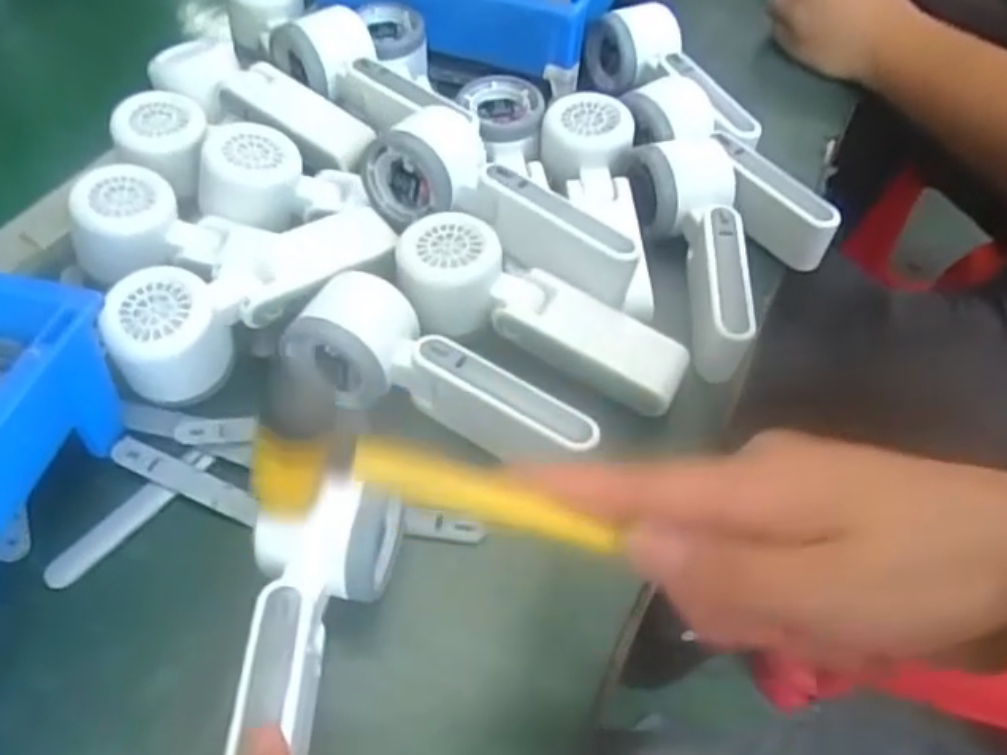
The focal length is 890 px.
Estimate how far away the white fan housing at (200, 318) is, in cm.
48.4
